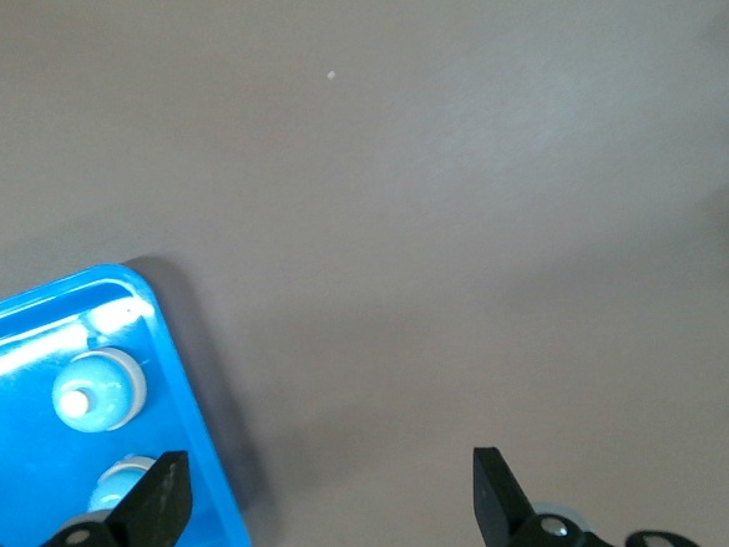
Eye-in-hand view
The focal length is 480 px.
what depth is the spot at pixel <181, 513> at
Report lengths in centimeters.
The camera is 14.0 cm from the spot at pixel <181, 513>.
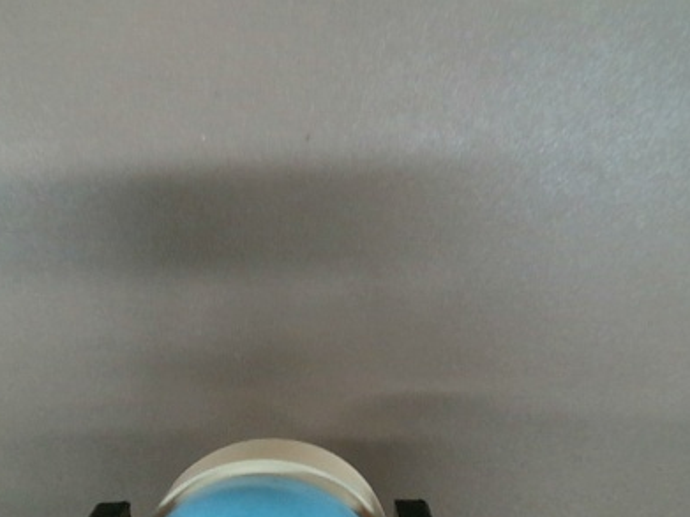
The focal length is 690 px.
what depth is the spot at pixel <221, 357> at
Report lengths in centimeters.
The camera is 19.6 cm from the spot at pixel <221, 357>.
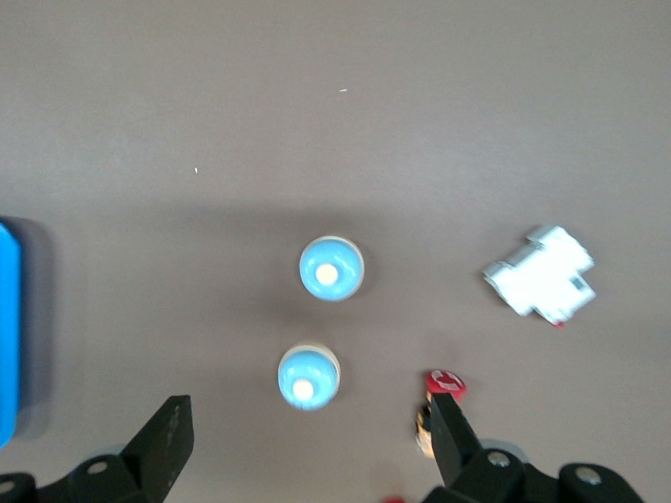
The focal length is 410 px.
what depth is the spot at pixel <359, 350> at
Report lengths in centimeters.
The camera is 41.6 cm from the spot at pixel <359, 350>.
